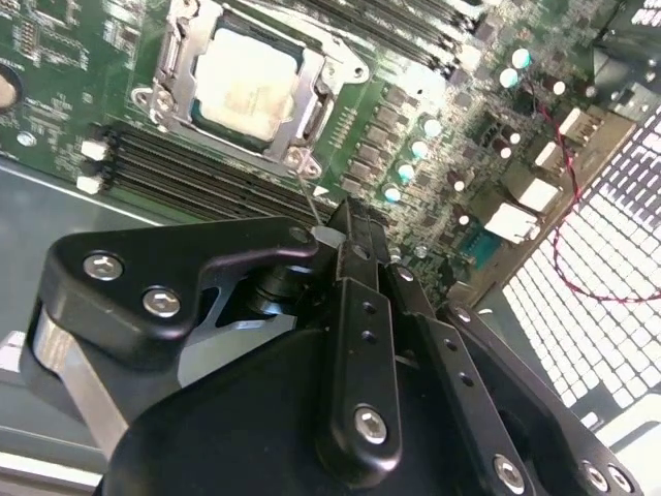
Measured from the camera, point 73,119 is 21 centimeters away.
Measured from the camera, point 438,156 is 22 centimeters away.
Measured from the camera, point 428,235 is 25 centimeters away.
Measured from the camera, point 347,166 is 22 centimeters away.
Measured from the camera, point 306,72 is 19 centimeters away.
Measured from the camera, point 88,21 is 19 centimeters away.
